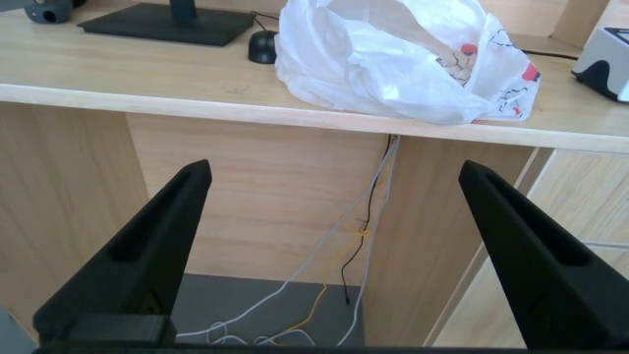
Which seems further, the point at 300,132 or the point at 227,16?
the point at 300,132

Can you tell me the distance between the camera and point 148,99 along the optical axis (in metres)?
0.33

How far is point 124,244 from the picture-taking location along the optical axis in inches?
3.36

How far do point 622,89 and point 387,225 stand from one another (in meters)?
0.61

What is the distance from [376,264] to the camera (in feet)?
3.44

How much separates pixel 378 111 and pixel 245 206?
0.83 meters

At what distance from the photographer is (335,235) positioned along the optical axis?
1.14 metres

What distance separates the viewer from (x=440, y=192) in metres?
0.60

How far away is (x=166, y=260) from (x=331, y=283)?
1.29 meters

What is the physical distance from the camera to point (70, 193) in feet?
2.47

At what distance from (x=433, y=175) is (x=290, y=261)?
76.2 centimetres

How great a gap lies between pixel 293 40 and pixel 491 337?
0.60 m

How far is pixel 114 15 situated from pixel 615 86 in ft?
2.56

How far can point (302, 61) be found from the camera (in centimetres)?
36.0

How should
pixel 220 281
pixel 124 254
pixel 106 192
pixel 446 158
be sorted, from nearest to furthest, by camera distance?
pixel 124 254 < pixel 446 158 < pixel 106 192 < pixel 220 281

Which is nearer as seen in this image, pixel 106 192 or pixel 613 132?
pixel 613 132

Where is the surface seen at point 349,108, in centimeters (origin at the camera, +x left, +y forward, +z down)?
(-4.1, 33.4, -8.1)

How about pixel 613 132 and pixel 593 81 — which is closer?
pixel 613 132

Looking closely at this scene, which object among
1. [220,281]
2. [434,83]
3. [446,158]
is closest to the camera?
[434,83]

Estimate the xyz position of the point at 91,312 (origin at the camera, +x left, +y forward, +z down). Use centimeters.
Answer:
(4.4, 6.6, 2.5)

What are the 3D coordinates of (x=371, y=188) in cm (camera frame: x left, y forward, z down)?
(-18.7, 97.2, 0.3)

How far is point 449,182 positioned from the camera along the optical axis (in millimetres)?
567

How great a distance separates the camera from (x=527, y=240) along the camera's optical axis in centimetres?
9.1
